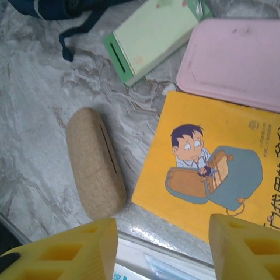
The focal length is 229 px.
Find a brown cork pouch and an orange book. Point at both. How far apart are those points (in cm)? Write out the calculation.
Brown cork pouch: at (96, 164), depth ≈ 28.7 cm
Orange book: at (235, 175), depth ≈ 22.7 cm
Gap across the image ≈ 15.6 cm
Depth gap = 28.7 - 22.7 = 6.0 cm
Straight-line distance = √(gap across the image² + depth gap²) = √(15.6² + 6.0²) = 16.7 cm
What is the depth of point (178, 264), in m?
0.251
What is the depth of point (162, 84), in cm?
30.4
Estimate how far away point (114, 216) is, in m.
0.303
